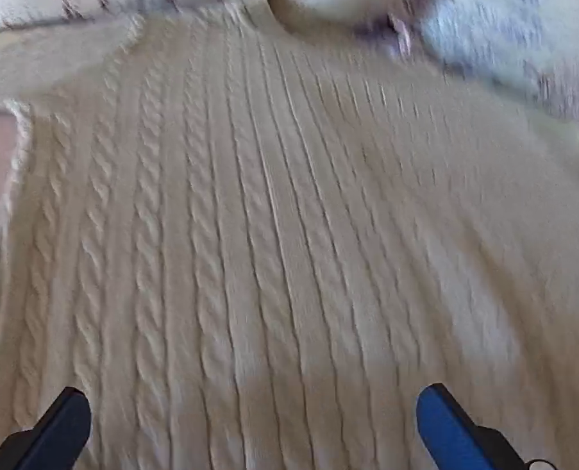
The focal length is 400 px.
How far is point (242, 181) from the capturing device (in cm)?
21.6

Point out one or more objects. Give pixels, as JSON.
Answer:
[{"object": "cream cable-knit sweater", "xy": [258, 261]}]

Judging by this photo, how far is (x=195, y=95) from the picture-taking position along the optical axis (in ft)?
0.850

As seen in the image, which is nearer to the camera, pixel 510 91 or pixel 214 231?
pixel 214 231

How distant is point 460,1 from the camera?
14.97 inches

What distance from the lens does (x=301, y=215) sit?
0.207 metres

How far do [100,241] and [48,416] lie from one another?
0.104 m

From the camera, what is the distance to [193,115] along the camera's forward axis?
0.244m

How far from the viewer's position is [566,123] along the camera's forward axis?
0.432m

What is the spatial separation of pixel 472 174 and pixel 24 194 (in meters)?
0.289

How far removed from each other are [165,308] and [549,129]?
45.5 cm

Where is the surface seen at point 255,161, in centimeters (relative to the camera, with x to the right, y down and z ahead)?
(-1.9, -4.3, 22.6)

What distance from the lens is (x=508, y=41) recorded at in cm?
39.3

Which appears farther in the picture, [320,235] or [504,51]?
[504,51]

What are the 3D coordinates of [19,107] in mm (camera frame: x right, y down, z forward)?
(-185, -97, 220)

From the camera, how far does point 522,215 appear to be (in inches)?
10.04

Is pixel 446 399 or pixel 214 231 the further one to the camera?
pixel 214 231

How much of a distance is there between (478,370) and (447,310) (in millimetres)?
35
